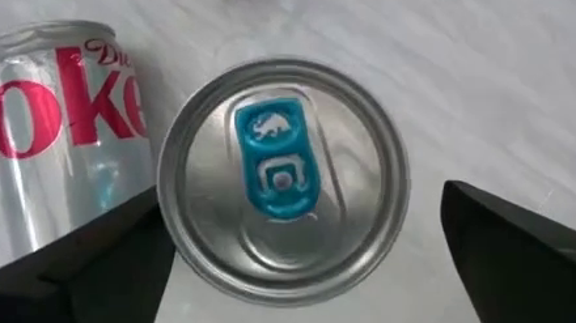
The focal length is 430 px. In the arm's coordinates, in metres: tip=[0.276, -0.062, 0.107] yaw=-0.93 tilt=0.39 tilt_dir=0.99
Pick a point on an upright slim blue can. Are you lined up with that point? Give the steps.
Upright slim blue can: pixel (283, 179)
Spot straight below the gripper: (316, 204)
Gap right in the picture ≈ -0.006 m
Gap up in the picture ≈ 0.008 m
Picture right, in the arm's axes = (cos(yaw), sin(yaw)) = (cos(-0.93), sin(-0.93)) = (0.598, -0.802)
Picture up, in the arm's axes = (-sin(yaw), cos(yaw)) = (0.802, 0.598)
Move = gap right * picture right + gap up * picture up = -0.006 * (0.598, -0.802) + 0.008 * (0.802, 0.598) = (0.003, 0.010) m
Target = tip + move = (0.276, -0.062) + (0.003, 0.010) = (0.279, -0.052) m
Distance to move = sqrt(0.003^2 + 0.010^2) = 0.010 m
Lined up (within 0.02 m)? 0.010 < 0.02, so yes
